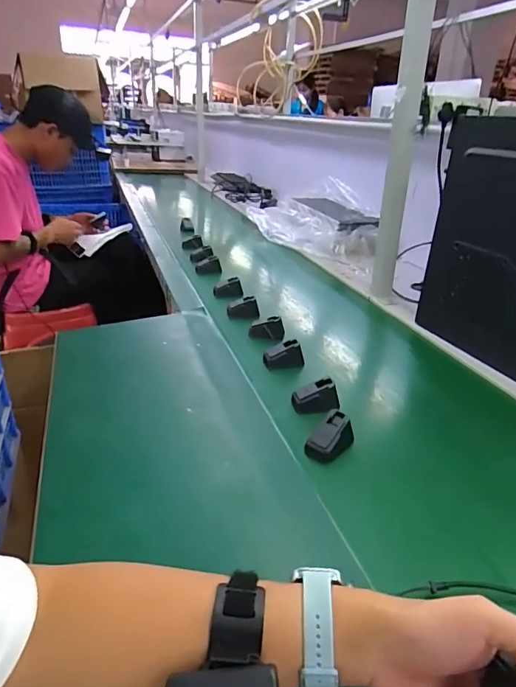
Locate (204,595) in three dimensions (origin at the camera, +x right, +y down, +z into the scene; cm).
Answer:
(-3.7, 17.8, 32.5)

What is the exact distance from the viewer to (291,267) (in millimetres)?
1518

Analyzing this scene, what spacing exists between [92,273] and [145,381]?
1.080 metres

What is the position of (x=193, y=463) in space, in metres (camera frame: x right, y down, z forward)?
(-0.082, 0.151, 0.575)

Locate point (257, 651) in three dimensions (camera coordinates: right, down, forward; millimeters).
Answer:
(0, 204, 304)

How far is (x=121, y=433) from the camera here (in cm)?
64.0

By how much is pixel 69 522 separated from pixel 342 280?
872 millimetres

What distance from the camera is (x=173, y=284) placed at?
47.80 inches

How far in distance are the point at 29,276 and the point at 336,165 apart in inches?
47.67

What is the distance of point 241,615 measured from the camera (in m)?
0.313

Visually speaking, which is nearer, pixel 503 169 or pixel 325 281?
pixel 503 169

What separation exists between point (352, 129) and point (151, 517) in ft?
4.596

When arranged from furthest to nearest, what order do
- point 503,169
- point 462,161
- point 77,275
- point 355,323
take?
1. point 77,275
2. point 355,323
3. point 462,161
4. point 503,169

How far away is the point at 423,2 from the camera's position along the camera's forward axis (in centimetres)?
96.6

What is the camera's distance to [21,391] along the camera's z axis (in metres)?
1.202

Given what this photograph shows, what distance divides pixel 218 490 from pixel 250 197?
192.3 centimetres

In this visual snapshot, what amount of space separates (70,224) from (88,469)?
4.255ft

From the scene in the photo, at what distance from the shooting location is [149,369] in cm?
78.0

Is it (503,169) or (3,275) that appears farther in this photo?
(3,275)

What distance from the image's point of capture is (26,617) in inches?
11.75

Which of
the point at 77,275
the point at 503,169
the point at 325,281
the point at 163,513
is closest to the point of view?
the point at 163,513

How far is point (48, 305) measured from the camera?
5.517ft

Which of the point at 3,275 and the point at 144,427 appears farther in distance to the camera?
the point at 3,275
